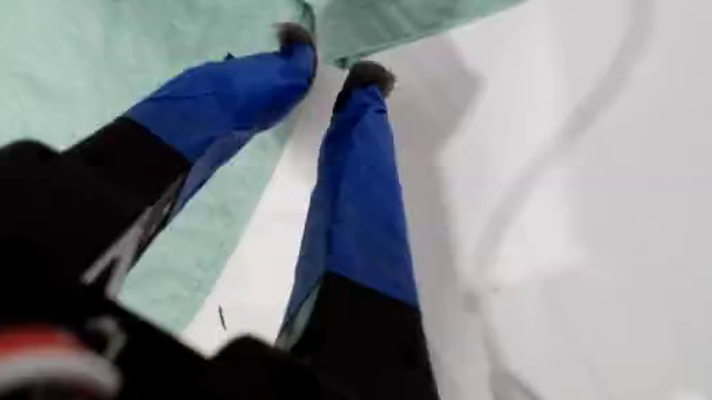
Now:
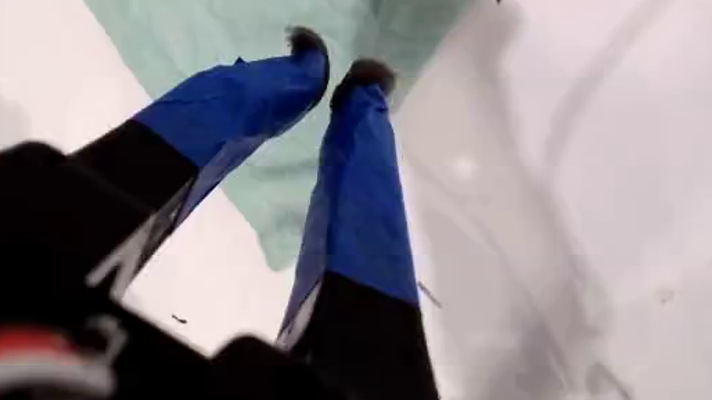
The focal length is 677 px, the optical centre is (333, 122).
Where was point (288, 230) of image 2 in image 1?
hidden
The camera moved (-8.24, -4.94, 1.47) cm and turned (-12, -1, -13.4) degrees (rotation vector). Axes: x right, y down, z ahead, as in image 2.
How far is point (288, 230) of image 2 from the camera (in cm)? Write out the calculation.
Match in image 1: hidden, so can't triangulate
Estimated depth ≈ 35.0 cm
